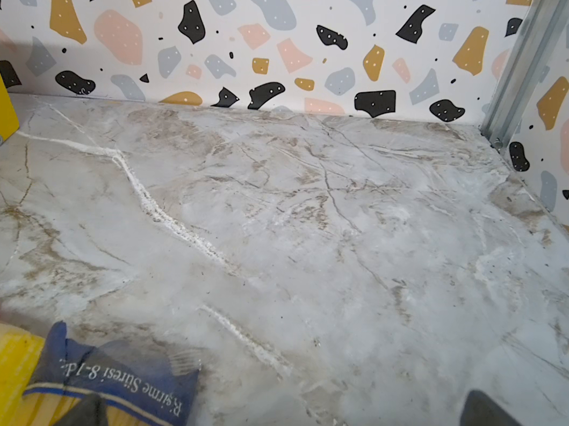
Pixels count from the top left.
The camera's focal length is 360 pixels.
**Which is further into the scene, the worktop at [335, 248] or the blue-ended bag at [122, 388]?**
The worktop.

**Which one is closer up, the surface at [123, 371] or the surface at [549, 206]?**
That's the surface at [123, 371].

**For this image, determine the depth of the surface at [515, 208].**
I'd estimate 33.5 centimeters.

**Depth to the surface at [151, 131], please.**
About 38.9 centimeters.

**Give the depth of the surface at [537, 88] relative to the camera.**
I'd estimate 43.9 centimeters.

